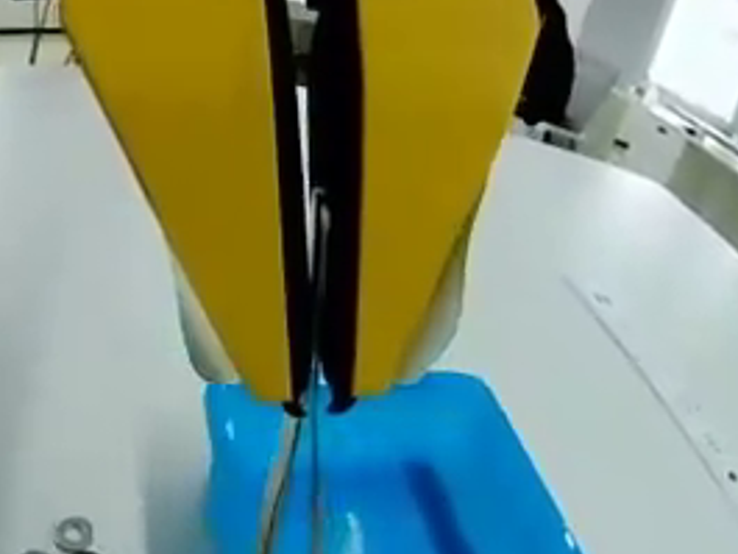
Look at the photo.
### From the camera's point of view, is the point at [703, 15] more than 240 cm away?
Yes

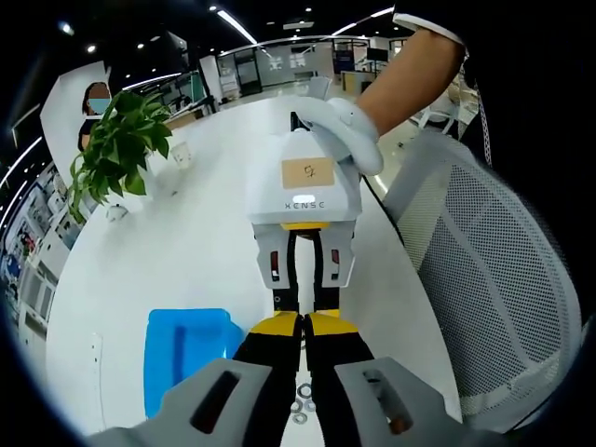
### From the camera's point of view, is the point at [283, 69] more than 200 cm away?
Yes

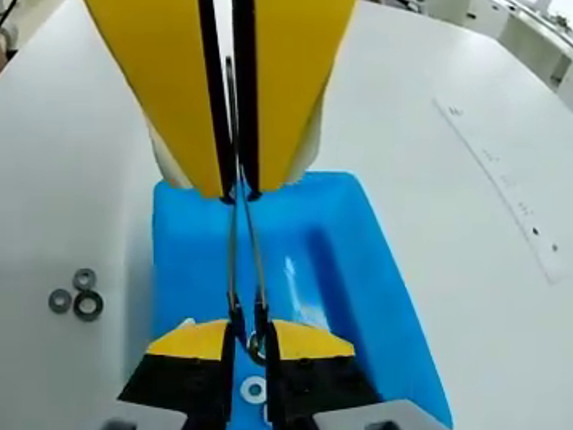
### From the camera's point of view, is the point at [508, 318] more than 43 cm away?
No

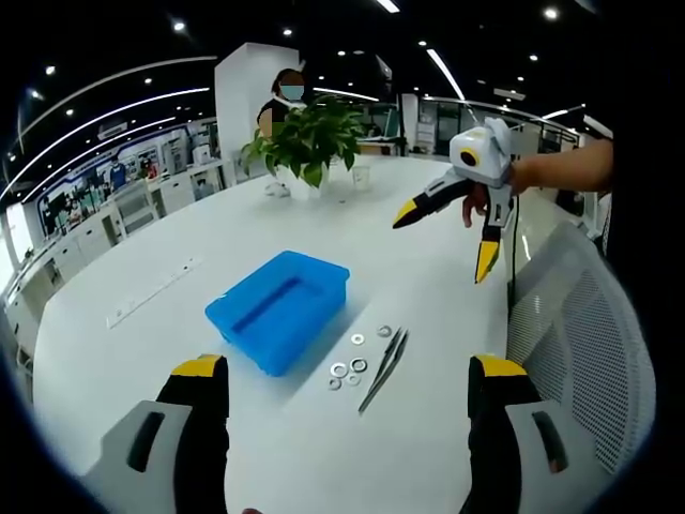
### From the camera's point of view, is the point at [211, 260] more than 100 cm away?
No

